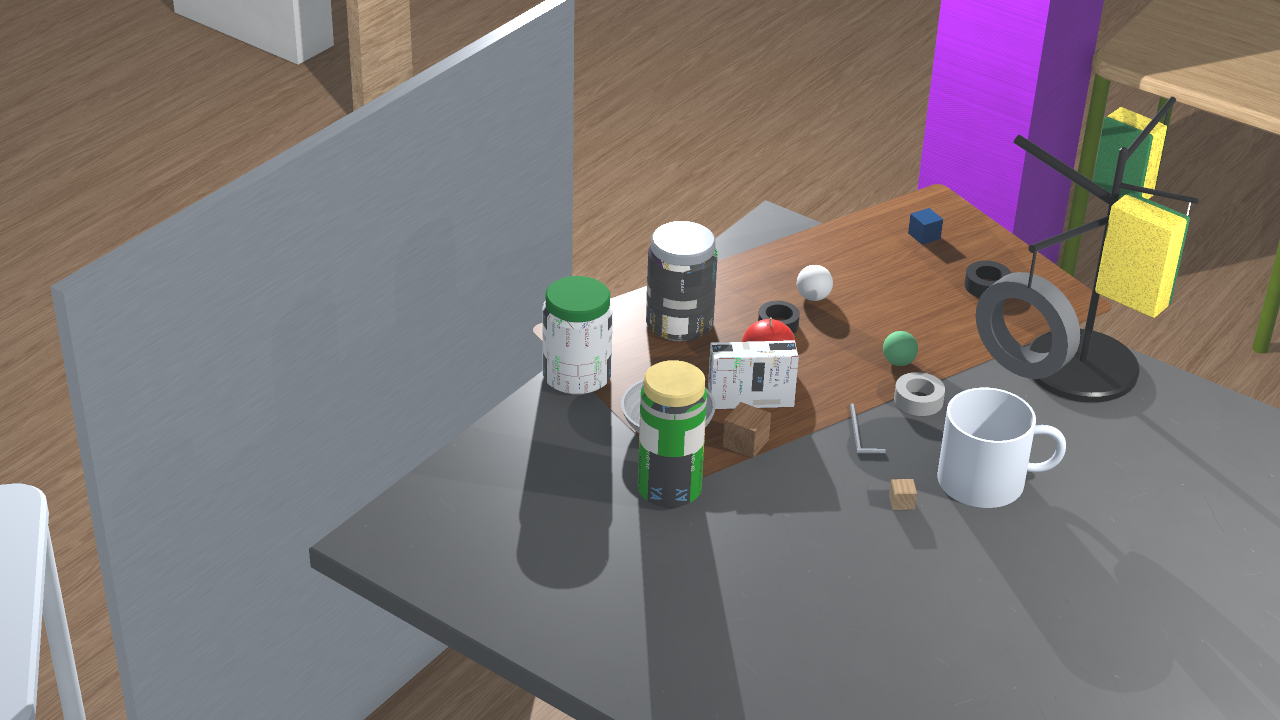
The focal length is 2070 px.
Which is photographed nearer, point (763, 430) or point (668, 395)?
point (668, 395)

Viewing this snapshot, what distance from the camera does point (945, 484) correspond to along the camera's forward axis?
7.145 feet

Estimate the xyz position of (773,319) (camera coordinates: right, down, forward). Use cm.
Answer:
(15.1, -4.6, 233.4)

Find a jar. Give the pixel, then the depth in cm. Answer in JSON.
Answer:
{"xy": [672, 433], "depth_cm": 208.2}

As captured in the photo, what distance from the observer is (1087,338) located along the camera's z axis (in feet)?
7.64

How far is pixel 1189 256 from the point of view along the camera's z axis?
12.918ft

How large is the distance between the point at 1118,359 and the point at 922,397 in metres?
0.25

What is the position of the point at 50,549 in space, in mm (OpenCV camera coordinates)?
(-759, 244, 2660)

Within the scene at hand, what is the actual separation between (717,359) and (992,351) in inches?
11.63

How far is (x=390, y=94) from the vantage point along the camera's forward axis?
2460 mm

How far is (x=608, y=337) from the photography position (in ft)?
7.45

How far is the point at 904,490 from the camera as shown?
2146 mm

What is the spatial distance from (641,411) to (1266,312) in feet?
6.25

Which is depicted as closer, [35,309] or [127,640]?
[127,640]

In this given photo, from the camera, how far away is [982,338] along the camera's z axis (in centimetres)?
222.2

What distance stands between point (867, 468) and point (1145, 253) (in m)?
0.37

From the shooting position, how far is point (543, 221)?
2823mm

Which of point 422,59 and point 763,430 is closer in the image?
point 763,430
